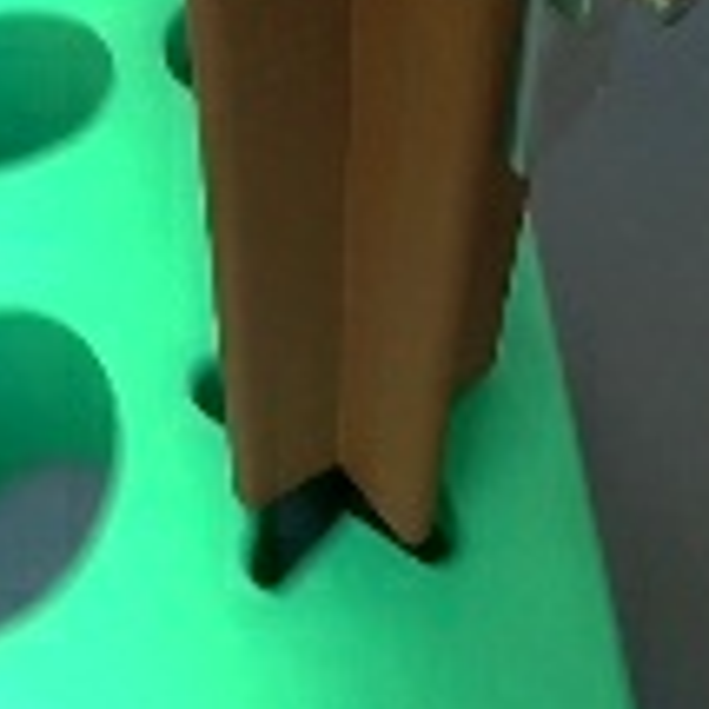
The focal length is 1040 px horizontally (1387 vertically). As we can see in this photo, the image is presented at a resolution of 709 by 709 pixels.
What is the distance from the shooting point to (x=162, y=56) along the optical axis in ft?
0.779

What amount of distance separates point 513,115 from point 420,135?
0.011m

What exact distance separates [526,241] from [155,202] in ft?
0.258

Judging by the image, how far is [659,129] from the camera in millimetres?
291

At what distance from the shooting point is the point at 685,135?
0.951ft

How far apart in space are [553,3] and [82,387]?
5.50 inches

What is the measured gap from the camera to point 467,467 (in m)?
0.195

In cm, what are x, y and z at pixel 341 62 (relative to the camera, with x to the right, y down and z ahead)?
(-0.2, -2.6, 12.2)

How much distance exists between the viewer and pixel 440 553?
195mm

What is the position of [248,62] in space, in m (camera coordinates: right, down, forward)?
(-0.012, -0.025, 0.116)

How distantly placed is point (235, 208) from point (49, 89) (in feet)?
0.486

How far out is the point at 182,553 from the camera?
189 millimetres

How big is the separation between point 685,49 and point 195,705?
0.690 ft

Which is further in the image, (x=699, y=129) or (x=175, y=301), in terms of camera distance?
(x=699, y=129)

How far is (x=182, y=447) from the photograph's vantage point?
7.75 inches

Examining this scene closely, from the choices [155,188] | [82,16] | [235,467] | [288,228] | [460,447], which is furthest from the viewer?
[82,16]

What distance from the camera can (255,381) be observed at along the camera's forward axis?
15.5cm

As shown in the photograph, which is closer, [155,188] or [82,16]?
[155,188]

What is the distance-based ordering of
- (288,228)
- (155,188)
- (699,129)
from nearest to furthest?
(288,228) → (155,188) → (699,129)

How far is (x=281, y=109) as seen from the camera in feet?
0.403

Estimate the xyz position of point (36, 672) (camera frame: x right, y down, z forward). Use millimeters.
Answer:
(-54, 40, 180)

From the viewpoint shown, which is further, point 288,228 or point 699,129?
point 699,129

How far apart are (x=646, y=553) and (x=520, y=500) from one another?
0.062 meters
